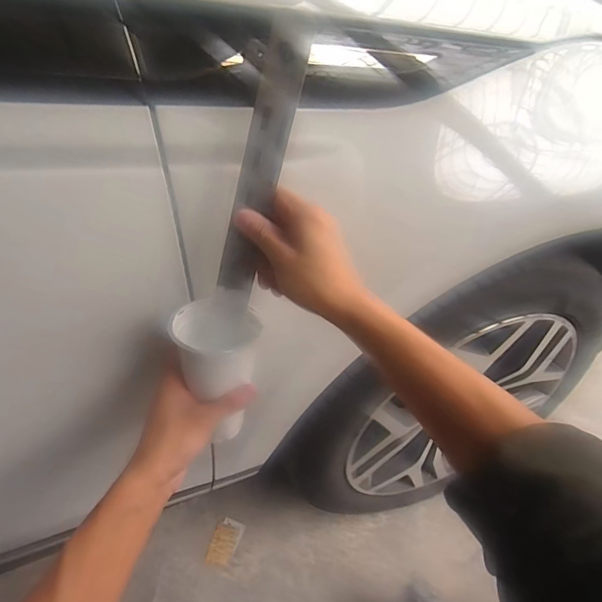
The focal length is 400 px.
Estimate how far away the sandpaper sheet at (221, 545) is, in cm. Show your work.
Edge pixels: (236, 522), (219, 566)
Real span ≈ 10.9 cm
Apparent span = √((236 - 219)² + (566 - 522)²) = 47 px
Depth = focal length × real span / apparent span = 400 × 10.9 / 47 = 92.8 cm
